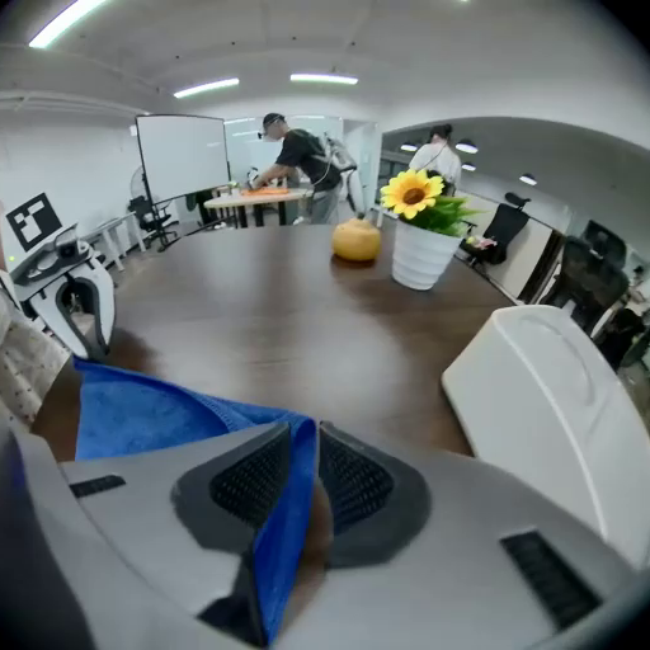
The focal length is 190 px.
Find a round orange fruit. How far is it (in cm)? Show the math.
Pixel: (358, 240)
Edges: (331, 239), (380, 239)
Span in pixels = 380 − 331 = 49 px
Physical span ≈ 9.4 cm
Distance = focal length × physical span / span in pixels = 190 × 9.4 / 49 = 36.4 cm
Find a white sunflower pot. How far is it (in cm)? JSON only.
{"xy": [422, 260], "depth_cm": 25.3}
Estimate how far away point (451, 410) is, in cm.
14.7
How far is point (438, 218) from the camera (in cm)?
21.0
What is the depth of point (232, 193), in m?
1.540
